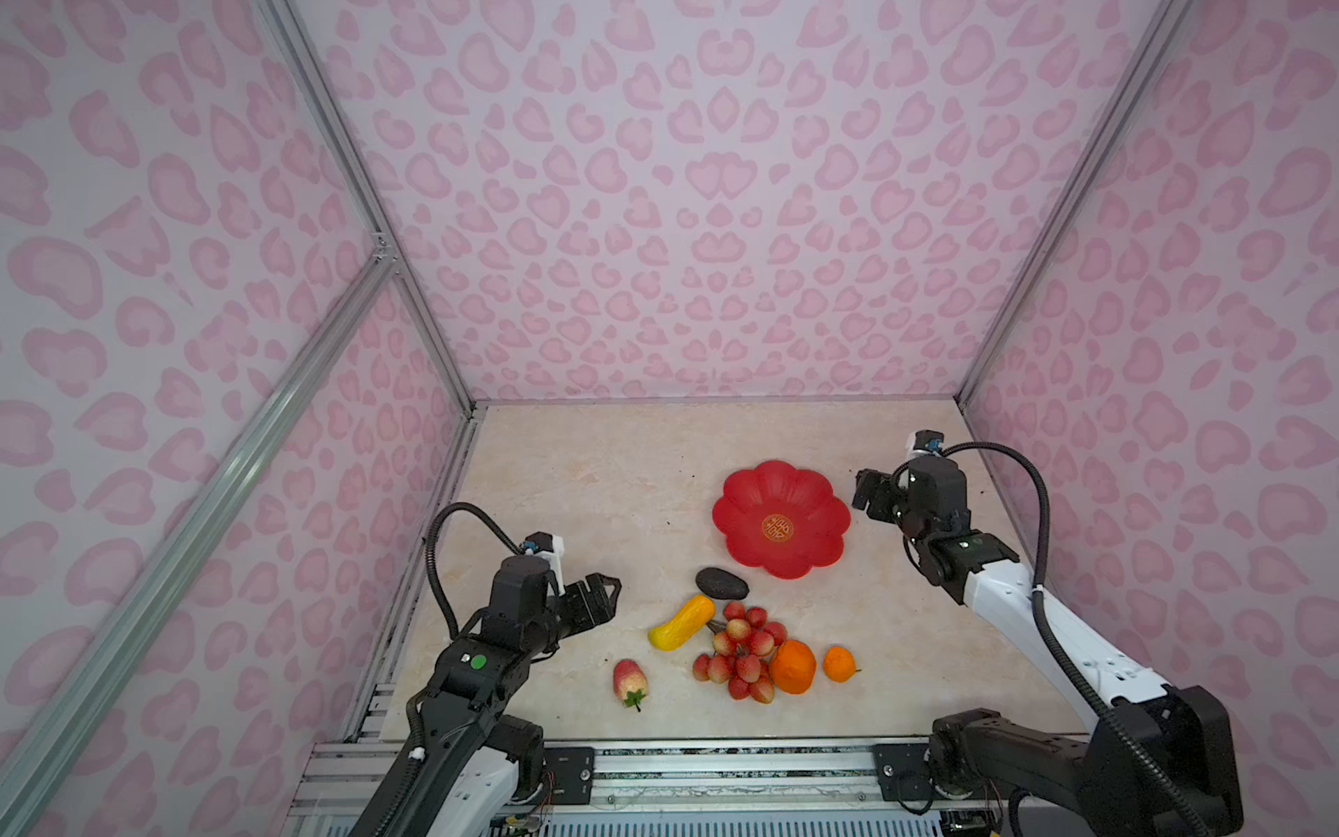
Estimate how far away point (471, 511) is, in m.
0.655
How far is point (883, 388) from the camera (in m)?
1.259
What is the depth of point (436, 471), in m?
1.162
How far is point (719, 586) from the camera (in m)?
0.891
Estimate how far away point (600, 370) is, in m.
1.204
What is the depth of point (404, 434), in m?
1.034
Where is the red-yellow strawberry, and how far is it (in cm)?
(630, 681), 79.2 cm
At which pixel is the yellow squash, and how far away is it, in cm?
(667, 636), 84.1 cm
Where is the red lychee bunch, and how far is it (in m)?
(746, 644), 0.796 m
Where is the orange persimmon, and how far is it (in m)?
(793, 665), 0.792 m
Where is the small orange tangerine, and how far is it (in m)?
(839, 662), 0.811 m
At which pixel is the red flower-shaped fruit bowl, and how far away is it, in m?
(784, 521), 1.023 m
